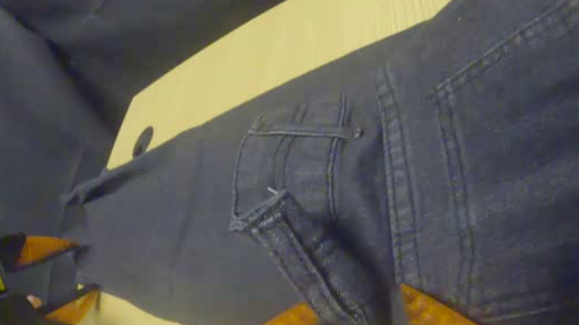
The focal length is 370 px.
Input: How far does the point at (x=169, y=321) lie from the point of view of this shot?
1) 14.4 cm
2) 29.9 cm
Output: 2)
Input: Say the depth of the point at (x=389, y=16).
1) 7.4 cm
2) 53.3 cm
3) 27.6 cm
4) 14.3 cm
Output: 3)
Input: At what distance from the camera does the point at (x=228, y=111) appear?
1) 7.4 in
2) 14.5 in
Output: 2)
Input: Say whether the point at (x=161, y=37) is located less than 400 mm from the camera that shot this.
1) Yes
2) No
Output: 2)
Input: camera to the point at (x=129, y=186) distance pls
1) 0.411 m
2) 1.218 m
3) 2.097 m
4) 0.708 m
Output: 1)
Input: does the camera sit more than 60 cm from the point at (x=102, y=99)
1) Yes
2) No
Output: 1)
